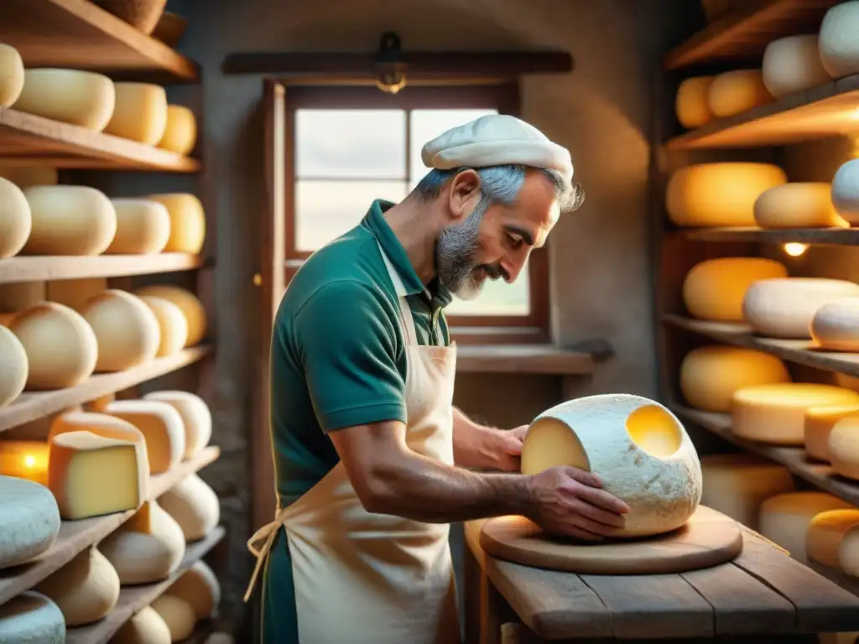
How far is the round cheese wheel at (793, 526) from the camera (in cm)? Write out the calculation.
Edge pixels: (828, 493), (781, 547)
Actual span ≈ 20.7 cm
Apparent span = sqrt((828 - 781)^2 + (547 - 493)^2) = 72 px
Focal length ≈ 1070 px
Depth = focal length * actual span / apparent span = 1070 * 20.7 / 72 = 307.6 cm
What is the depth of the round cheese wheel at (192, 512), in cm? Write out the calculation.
Edge pixels: (176, 484), (210, 531)
Actual span ≈ 19.5 cm
Apparent span = sqrt((210 - 176)^2 + (531 - 484)^2) = 58 px
Depth = focal length * actual span / apparent span = 1070 * 19.5 / 58 = 359.7 cm
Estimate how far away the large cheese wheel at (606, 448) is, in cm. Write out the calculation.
Edge pixels: (521, 465), (700, 465)
Actual span ≈ 32.0 cm
Apparent span = 700 - 521 = 179 px
Depth = focal length * actual span / apparent span = 1070 * 32.0 / 179 = 191.3 cm
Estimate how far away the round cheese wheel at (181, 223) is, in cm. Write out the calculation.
Edge pixels: (176, 193), (176, 252)
Actual span ≈ 20.7 cm
Apparent span = 252 - 193 = 59 px
Depth = focal length * actual span / apparent span = 1070 * 20.7 / 59 = 375.4 cm
